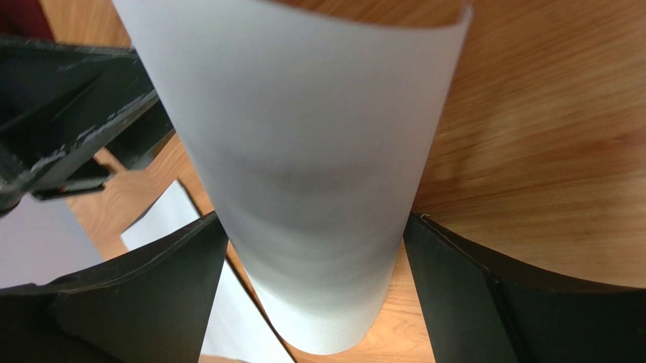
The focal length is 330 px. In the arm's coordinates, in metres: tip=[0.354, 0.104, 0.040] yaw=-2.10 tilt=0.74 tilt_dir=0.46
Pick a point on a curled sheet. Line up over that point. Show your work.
Curled sheet: at (303, 151)
Spot straight below the gripper: (317, 217)
Gap right in the picture ≈ 0.024 m (as if seen from straight overhead; perspective puts the point's pixel left of the landing spot)
Gap up in the picture ≈ 0.051 m
Picture right, in the arm's axes = (cos(yaw), sin(yaw)) = (cos(-2.10), sin(-2.10)) = (-0.505, -0.863)
Picture up, in the arm's axes = (-sin(yaw), cos(yaw)) = (0.863, -0.505)
Move = gap right × picture right + gap up × picture up = 0.024 × (-0.505, -0.863) + 0.051 × (0.863, -0.505) = (0.032, -0.046) m
Goal = tip + move = (0.354, 0.104) + (0.032, -0.046) = (0.386, 0.058) m
Length of the move = √(0.032² + (-0.046)²) = 0.056 m
Lined up to begin with (within 0.02 m)? 0.056 ≥ 0.02, so no
